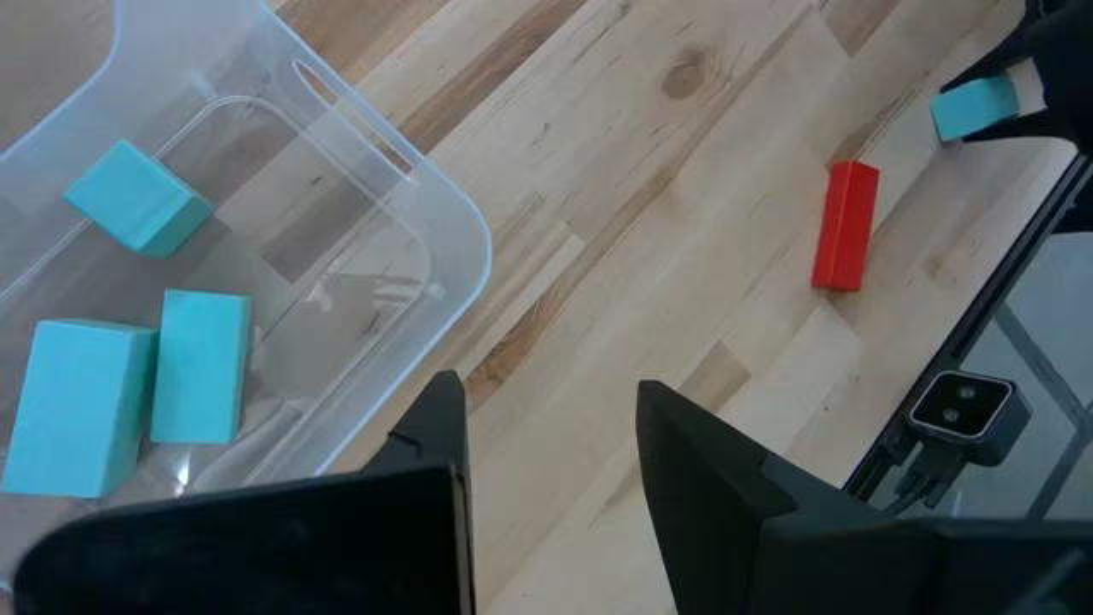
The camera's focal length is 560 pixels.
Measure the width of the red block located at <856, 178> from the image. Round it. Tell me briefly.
My estimate is 0.03 metres.
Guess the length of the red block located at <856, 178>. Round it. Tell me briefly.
Best guess, 0.08 metres.
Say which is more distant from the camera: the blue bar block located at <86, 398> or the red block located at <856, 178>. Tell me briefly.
The red block sits farther back.
